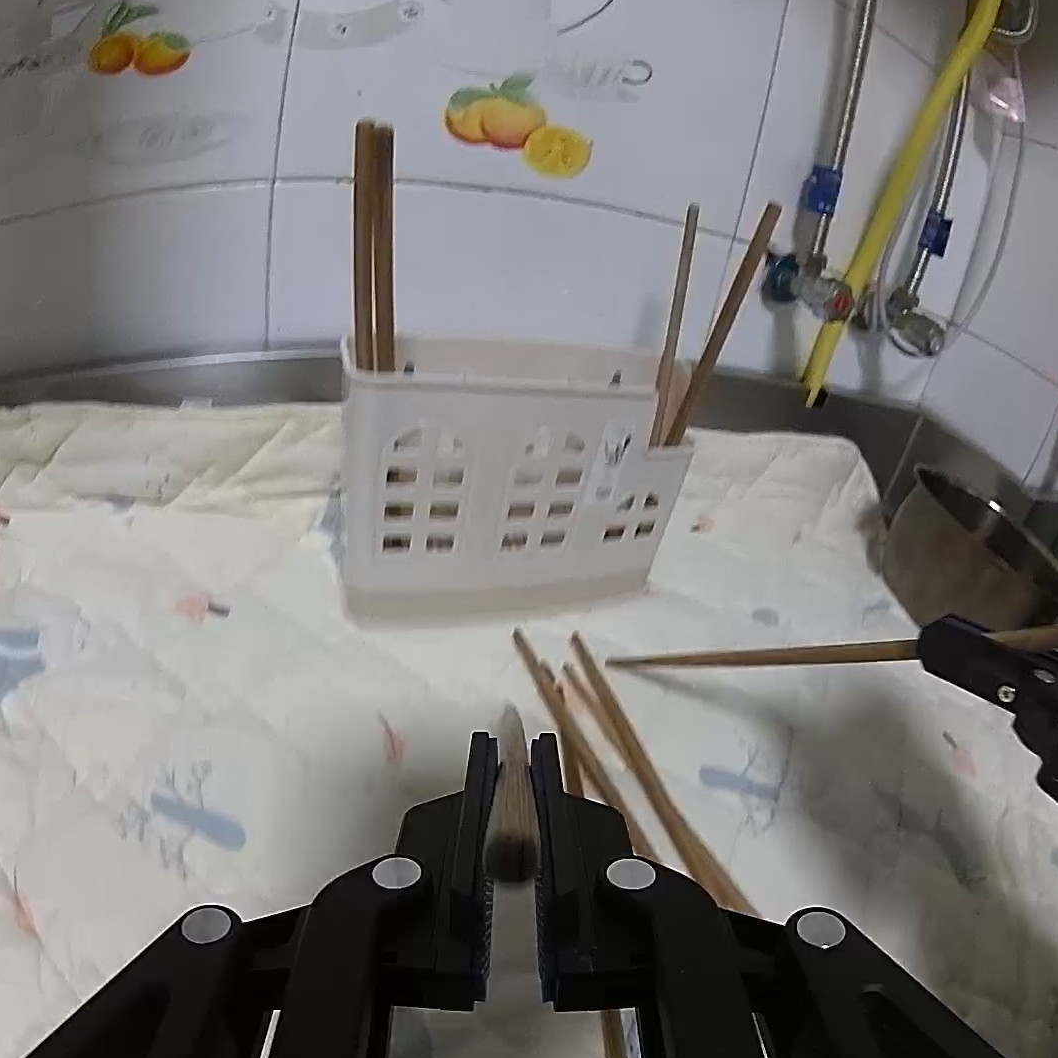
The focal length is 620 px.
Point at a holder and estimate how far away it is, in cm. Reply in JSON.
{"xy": [510, 491], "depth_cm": 29.7}
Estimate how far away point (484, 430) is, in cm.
27.0
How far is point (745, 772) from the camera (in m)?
0.29
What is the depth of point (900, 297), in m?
0.42
